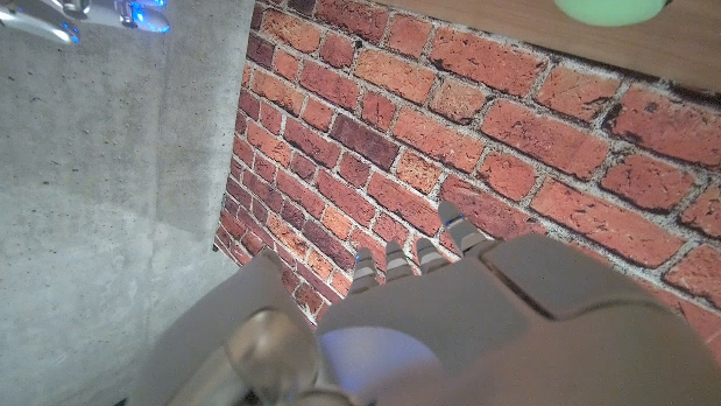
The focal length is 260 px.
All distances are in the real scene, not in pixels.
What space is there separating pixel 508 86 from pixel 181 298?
51.91 inches

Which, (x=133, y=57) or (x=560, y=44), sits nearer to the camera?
(x=560, y=44)

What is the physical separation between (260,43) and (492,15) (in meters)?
0.588

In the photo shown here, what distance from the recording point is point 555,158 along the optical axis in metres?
0.421

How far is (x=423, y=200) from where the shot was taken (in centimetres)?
54.0

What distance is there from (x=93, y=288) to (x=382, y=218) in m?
0.930

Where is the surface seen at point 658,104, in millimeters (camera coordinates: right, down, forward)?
(402, -121, 359)

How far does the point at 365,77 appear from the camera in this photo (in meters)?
0.575

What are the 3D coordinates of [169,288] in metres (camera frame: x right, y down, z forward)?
(-0.763, 0.315, 1.017)

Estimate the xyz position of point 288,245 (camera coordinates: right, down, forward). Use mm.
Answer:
(-222, 121, 790)

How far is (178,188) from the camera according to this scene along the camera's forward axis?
0.862 m

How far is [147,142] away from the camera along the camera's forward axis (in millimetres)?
733

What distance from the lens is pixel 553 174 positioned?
0.425 metres

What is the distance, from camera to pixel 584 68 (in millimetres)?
392

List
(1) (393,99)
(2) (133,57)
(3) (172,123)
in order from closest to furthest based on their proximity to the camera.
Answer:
1. (1) (393,99)
2. (2) (133,57)
3. (3) (172,123)

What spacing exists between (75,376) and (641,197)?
157.5 centimetres

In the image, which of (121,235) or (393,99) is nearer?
(393,99)

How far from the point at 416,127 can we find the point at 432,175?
0.094 metres

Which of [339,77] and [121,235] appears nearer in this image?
[339,77]

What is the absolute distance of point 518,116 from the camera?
0.439 metres

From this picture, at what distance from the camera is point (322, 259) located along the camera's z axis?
724mm

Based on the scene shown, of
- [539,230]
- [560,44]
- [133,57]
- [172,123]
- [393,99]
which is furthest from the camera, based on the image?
[172,123]

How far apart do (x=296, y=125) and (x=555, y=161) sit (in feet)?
1.869
